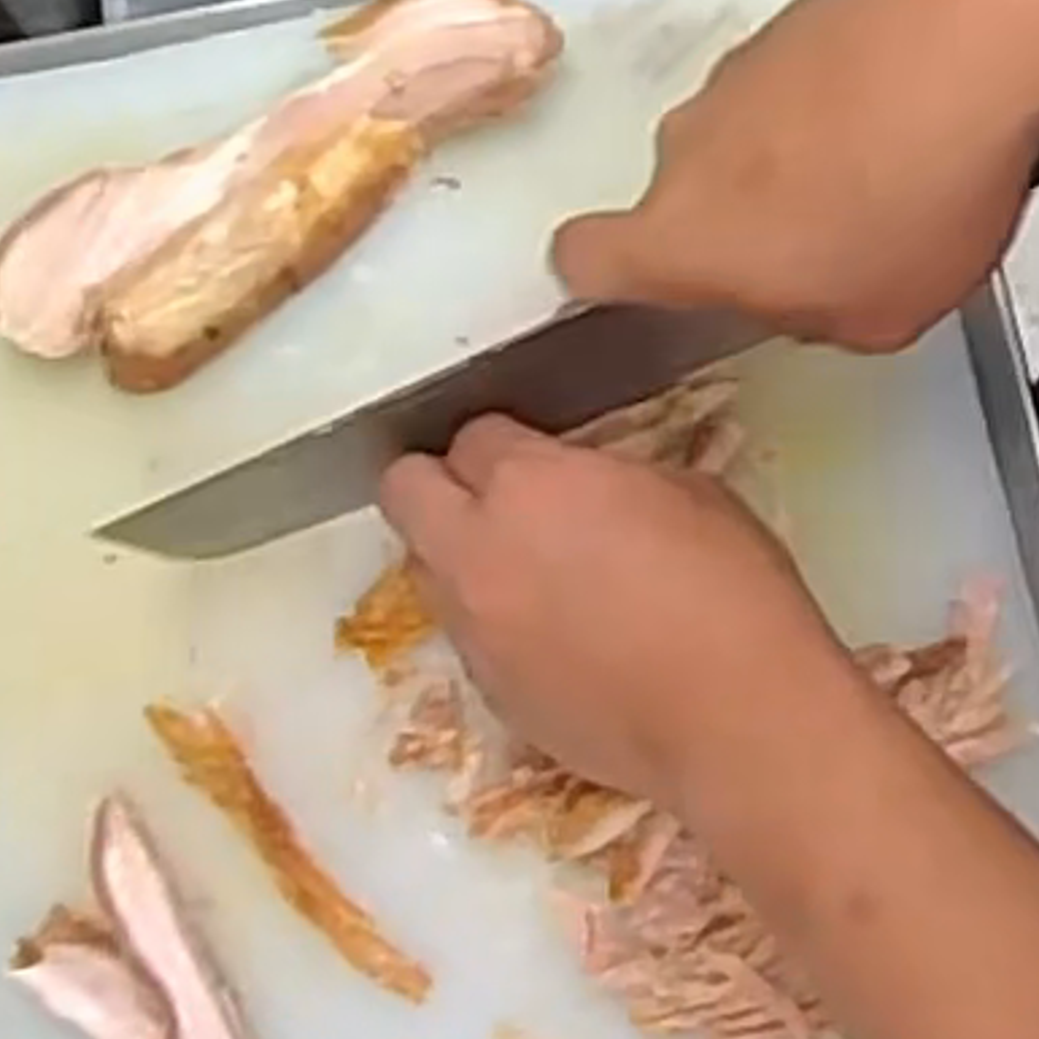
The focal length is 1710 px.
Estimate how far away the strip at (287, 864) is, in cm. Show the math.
Opposite edges: (166, 704), (406, 1001)
Actual size ≈ 10.8 cm
Size in pixels = √((406 − 166)² + (1001 − 704)²) = 382 px
Distance = focal length × actual size ÷ size in pixels = 1710 × 10.8 ÷ 382 = 48.3 cm
